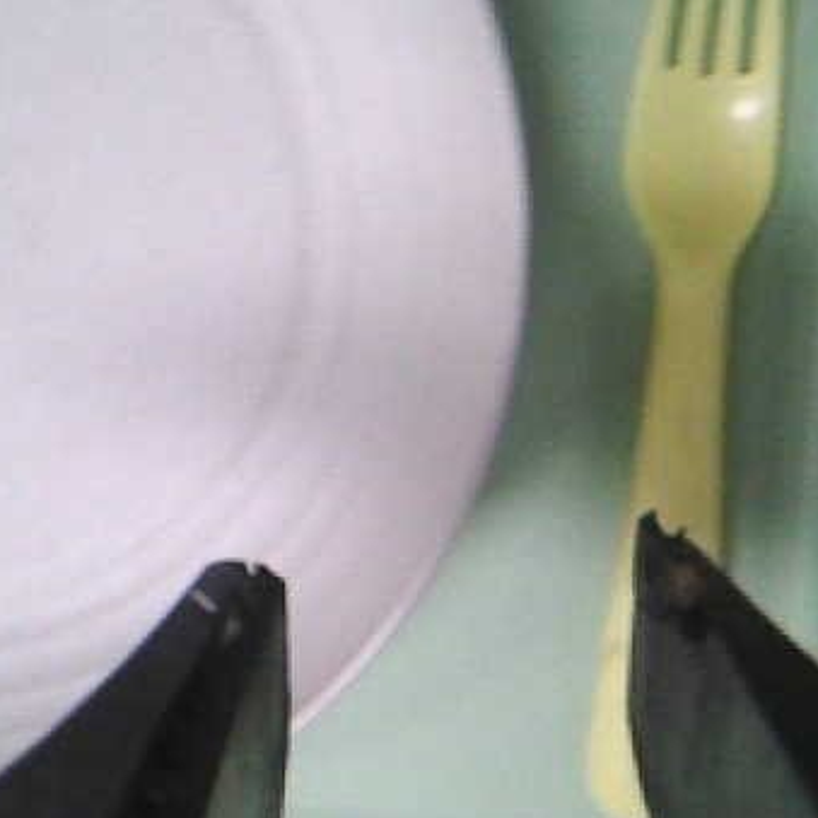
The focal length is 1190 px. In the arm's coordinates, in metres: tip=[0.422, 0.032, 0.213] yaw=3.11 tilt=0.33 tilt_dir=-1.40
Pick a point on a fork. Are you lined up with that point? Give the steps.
Fork: pixel (703, 133)
Where the gripper would land: (491, 475)
Gap right in the image ≈ 0.038 m
Gap up in the image ≈ 0.059 m
Image right, in the arm's axes = (cos(yaw), sin(yaw)) = (cos(3.11), sin(3.11)) = (-1.000, 0.032)
Image up, in the arm's axes = (-sin(yaw), cos(yaw)) = (-0.032, -1.000)
Move = gap right × image right + gap up × image up = 0.038 × (-1.000, 0.032) + 0.059 × (-0.032, -1.000) = (-0.040, -0.058) m
Goal = tip + move = (0.422, 0.032) + (-0.040, -0.058) = (0.382, -0.026) m
Length of the move = √((-0.040)² + (-0.058)²) = 0.070 m
Lined up (within 0.02 m)? 0.070 ≥ 0.02, so no
